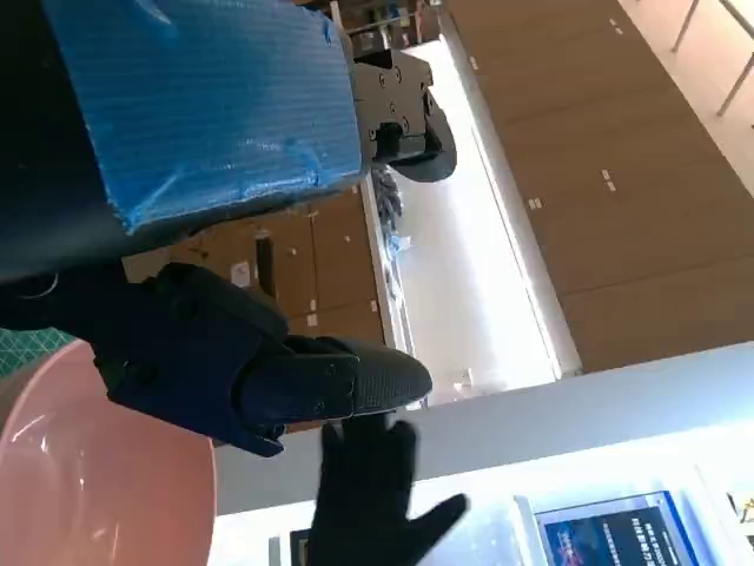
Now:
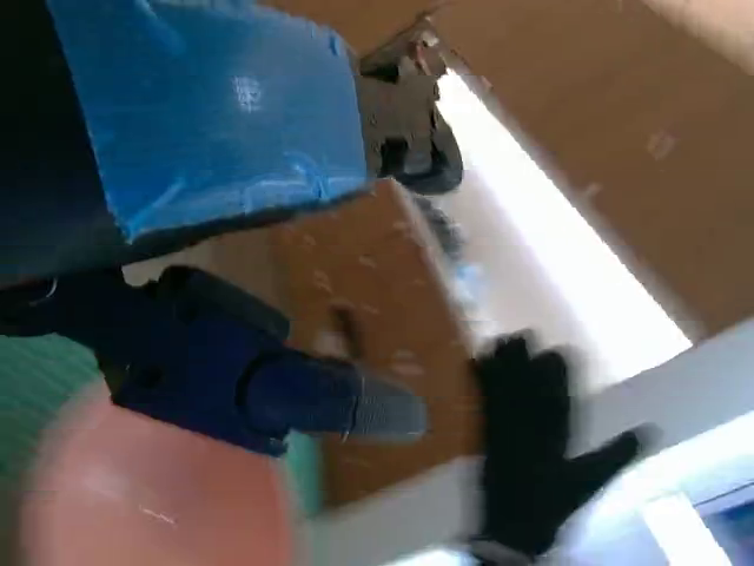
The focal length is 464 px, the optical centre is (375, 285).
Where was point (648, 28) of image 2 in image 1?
[637, 57]
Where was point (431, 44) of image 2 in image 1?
[433, 3]
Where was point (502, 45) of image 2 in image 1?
[500, 27]
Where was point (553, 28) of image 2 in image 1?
[552, 27]
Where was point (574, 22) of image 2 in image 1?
[573, 28]
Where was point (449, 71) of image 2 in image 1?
[442, 37]
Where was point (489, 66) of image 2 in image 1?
[482, 45]
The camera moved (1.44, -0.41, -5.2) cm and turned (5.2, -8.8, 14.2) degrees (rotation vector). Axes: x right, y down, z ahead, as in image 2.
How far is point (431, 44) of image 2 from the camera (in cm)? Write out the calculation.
In image 1: (433, 3)
Lens distortion: small
With the camera's turn undone = (433, 3) rotated by (-5.2, 8.8, -14.2) degrees = (437, 39)
Parallax in x = 437 - 431 = 6 px, too small to triangulate
Depth ≈ 299.6 cm
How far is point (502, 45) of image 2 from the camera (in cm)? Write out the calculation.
In image 1: (500, 27)
Lens distortion: small
With the camera's turn undone = (500, 27) rotated by (-5.2, 8.8, -14.2) degrees = (508, 39)
Parallax in x = 508 - 502 = 6 px, too small to triangulate
Depth ≈ 261.4 cm
